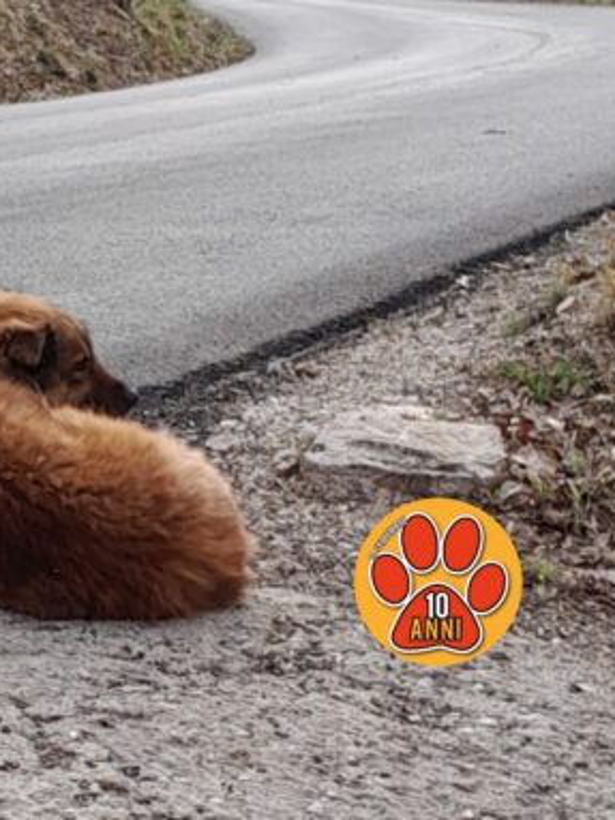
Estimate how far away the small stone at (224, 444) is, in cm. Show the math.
Edge pixels: (204, 444), (244, 434)
Actual span ≈ 15.1 cm
Span in the image = √((244 − 204)² + (444 − 434)²) = 41 px
Focal length ≈ 1650 px
Depth = focal length × actual span / span in the image = 1650 × 15.1 / 41 = 607.7 cm
